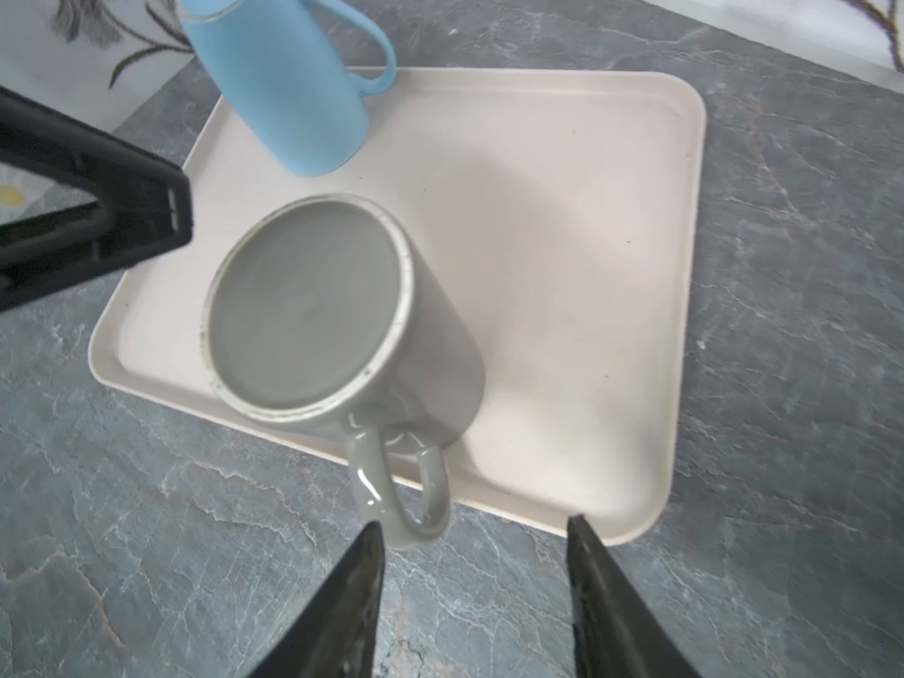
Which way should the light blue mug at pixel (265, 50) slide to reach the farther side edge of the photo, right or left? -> Right.
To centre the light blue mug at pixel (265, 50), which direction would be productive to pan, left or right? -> Left.
